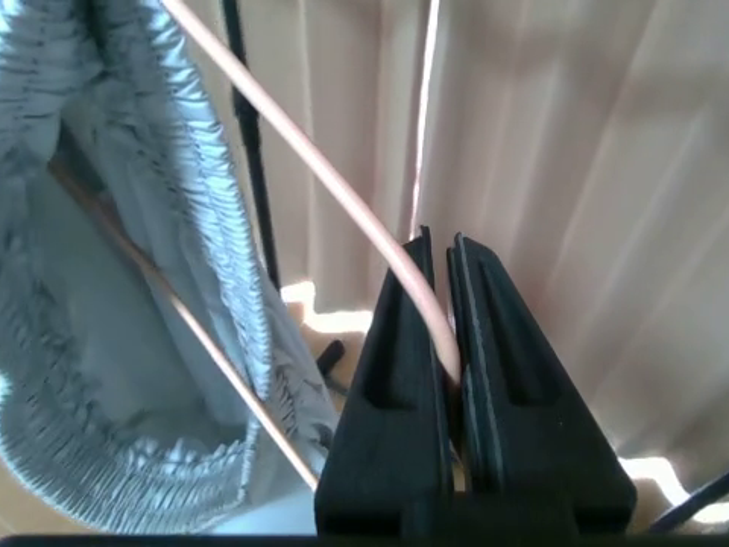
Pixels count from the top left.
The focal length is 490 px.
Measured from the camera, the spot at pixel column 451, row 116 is 0.784 metres away.
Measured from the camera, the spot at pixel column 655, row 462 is 1.024 metres away.
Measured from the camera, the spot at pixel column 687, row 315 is 0.763 metres away.
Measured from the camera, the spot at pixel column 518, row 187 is 0.805 metres away.
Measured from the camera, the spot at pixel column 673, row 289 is 0.750 metres away.
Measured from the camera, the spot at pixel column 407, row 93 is 0.792 metres away.
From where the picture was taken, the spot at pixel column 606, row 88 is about 0.629 metres away.
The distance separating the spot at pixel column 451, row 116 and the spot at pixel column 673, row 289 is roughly 0.451 metres.
